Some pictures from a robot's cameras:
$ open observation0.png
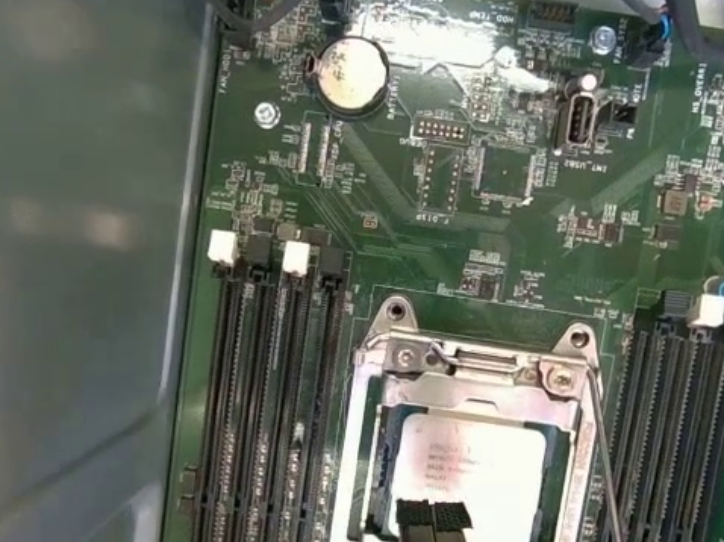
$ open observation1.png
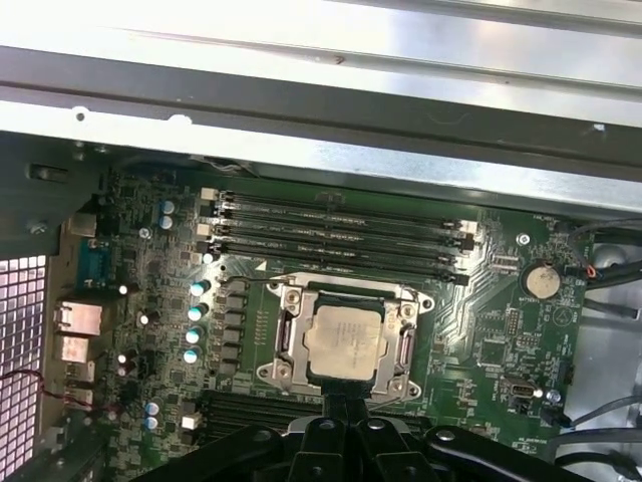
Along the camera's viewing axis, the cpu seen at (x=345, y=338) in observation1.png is 0.240 m out.
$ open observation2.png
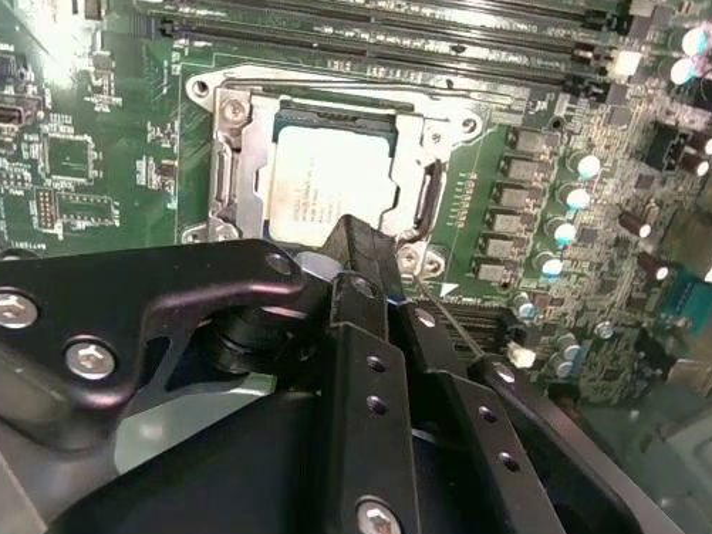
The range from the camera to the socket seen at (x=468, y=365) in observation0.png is 0.176 m.
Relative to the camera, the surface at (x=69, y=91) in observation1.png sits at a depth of 0.090 m.
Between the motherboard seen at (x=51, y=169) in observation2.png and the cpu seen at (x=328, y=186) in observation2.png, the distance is 0.101 m.
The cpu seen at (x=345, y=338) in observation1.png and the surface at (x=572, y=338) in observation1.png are 0.143 m apart.
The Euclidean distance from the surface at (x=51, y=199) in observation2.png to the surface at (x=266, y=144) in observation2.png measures 0.084 m.
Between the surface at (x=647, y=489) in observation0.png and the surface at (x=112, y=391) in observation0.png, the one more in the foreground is the surface at (x=112, y=391) in observation0.png.
